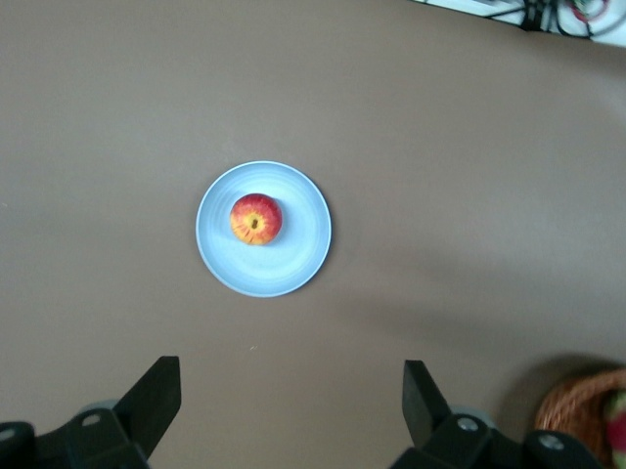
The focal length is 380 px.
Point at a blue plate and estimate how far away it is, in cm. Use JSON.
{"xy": [272, 269], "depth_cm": 57.4}
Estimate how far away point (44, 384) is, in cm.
61.5
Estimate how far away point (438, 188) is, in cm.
56.3
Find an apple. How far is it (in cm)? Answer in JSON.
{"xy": [255, 214], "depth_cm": 51.5}
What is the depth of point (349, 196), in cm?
57.0
